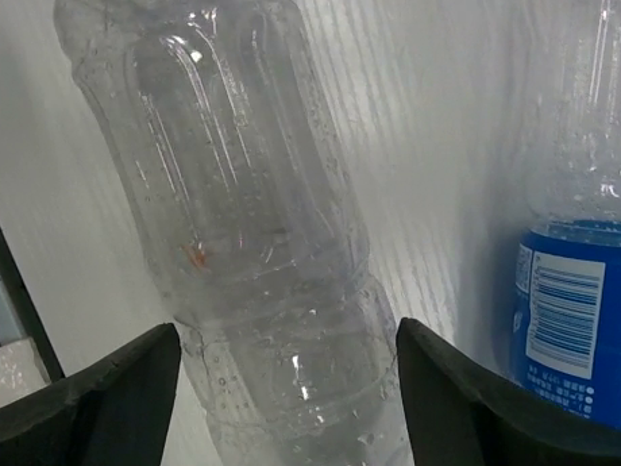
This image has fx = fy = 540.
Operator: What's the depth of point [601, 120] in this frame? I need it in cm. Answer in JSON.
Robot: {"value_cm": 18.6}
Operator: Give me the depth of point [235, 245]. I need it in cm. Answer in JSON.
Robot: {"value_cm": 17.4}
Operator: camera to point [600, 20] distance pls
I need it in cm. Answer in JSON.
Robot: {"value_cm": 18.1}
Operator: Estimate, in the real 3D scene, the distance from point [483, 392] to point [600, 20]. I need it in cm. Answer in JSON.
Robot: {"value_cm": 14.9}
